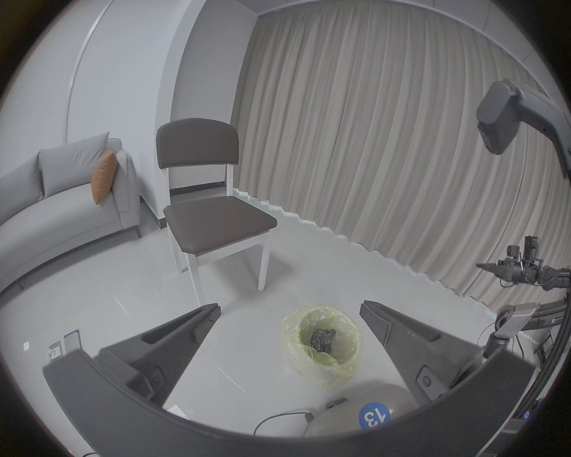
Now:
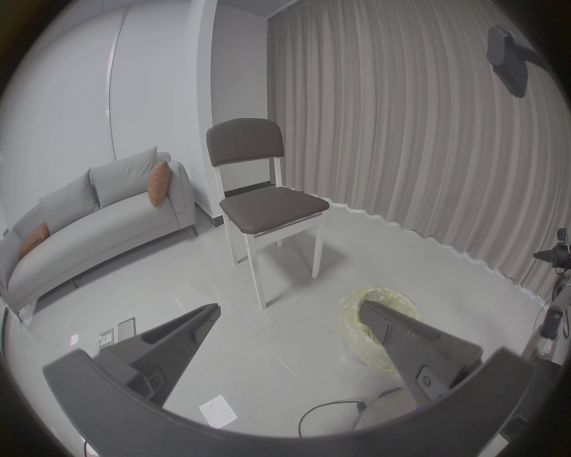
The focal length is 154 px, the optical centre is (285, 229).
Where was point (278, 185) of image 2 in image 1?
[229, 193]
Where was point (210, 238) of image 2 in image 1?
[154, 241]
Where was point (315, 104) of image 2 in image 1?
[281, 111]
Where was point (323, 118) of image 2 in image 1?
[286, 127]
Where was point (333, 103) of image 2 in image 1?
[299, 113]
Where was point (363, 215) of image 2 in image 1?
[313, 226]
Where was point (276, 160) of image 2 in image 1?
[229, 166]
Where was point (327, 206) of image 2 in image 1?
[275, 223]
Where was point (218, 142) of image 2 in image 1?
[168, 143]
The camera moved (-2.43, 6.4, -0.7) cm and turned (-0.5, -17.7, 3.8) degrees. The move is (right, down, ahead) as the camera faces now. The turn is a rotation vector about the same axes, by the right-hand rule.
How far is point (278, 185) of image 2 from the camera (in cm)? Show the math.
In image 1: (229, 193)
Lens distortion: small
Without the rotation = (229, 193) rotated by (0.5, 17.7, -3.8) degrees = (277, 196)
Disparity in y = 196 − 185 = 11 px
Pixels from centre = 196 − 229 = -33 px
Depth = (focal length × move down − pixels from centre × move ahead) / disparity = (154 × 6.4 − (-33) × (-0.7)) / 11 = (985.6 − 23.1) / 11 = 962.5 / 11 = 87.5 cm
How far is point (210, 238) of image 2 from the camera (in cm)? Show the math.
In image 1: (154, 241)
Lens distortion: too large to triangulate
Estimated depth ≈ 118.4 cm
